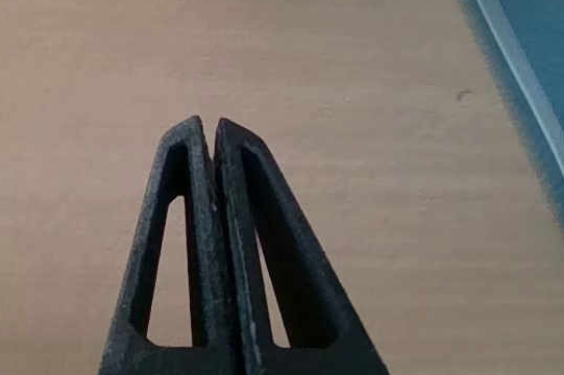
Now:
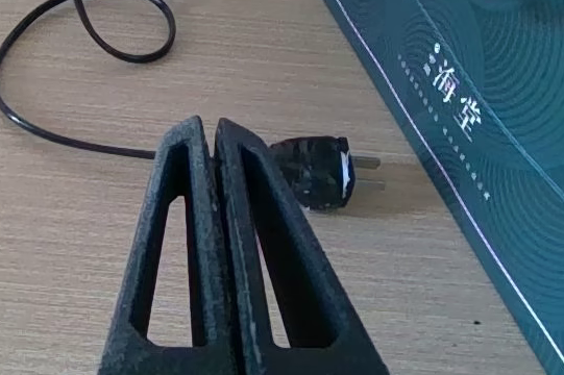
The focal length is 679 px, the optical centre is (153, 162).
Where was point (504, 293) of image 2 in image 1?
[496, 59]
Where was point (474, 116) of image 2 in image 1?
out of view
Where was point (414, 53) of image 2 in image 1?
out of view
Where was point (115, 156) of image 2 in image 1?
out of view
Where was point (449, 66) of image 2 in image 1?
out of view
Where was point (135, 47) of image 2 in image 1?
out of view
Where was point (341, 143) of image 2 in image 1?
out of view
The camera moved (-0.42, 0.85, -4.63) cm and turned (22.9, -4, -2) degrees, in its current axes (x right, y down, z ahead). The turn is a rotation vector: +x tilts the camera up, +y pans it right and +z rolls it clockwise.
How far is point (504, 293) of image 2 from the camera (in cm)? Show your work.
Same point in image 1: (496, 59)
Lens distortion: small
Without the rotation = (496, 59) rotated by (-22.9, 4, 2) degrees = (566, 350)
Parallax in x = 566 - 504 = 62 px
Pixels from centre = 566 - 153 = 413 px
Depth = (focal length * move right - pixels from centre * move ahead) / parallax = (679 * (-0.42) - 413 * (-4.63)) / 62 = (-285.18 - (-1912.19)) / 62 = 1627.01 / 62 = 26.2 cm
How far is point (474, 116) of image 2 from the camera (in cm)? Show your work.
Same point in image 1: out of view, so can't triangulate
Estimated depth: about 27.2 cm
